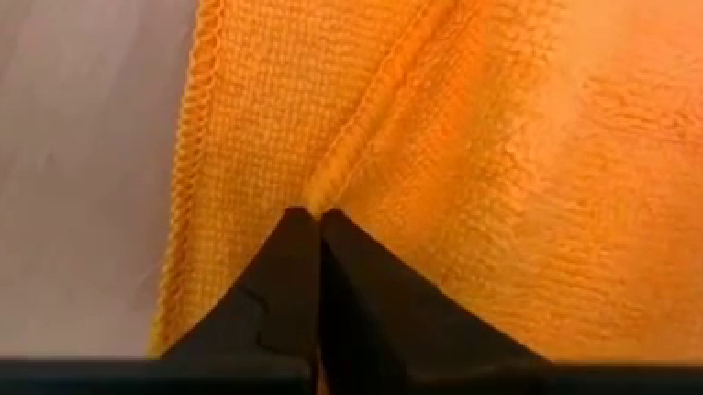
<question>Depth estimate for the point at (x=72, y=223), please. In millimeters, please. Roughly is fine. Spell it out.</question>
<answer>one hundred five millimetres</answer>
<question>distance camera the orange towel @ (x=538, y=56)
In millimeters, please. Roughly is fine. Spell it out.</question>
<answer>one hundred six millimetres</answer>
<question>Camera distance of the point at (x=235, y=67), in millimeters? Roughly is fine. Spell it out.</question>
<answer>one hundred one millimetres</answer>
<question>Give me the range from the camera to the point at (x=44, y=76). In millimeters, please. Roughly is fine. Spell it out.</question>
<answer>ninety-nine millimetres</answer>
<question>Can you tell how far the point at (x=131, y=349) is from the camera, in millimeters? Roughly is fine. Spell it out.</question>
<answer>one hundred fourteen millimetres</answer>
